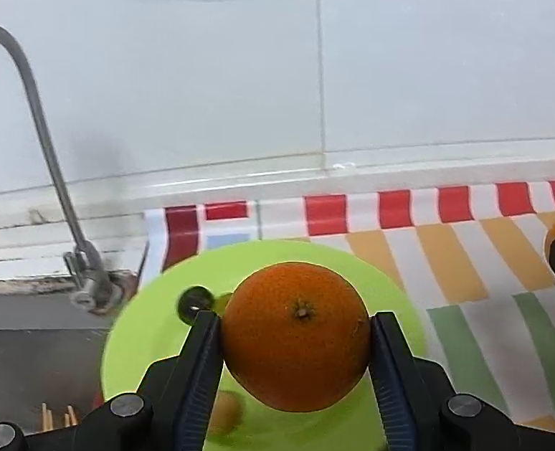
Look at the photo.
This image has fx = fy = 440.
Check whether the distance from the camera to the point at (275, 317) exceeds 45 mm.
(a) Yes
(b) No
(a) Yes
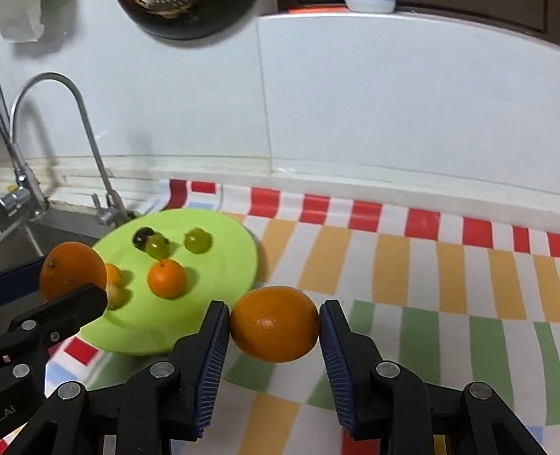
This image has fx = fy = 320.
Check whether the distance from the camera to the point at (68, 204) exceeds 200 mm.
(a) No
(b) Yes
(b) Yes
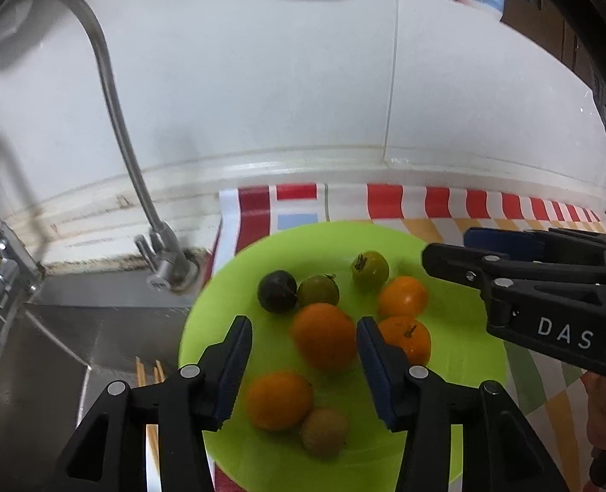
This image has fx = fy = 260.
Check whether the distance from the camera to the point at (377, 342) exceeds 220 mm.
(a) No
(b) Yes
(a) No
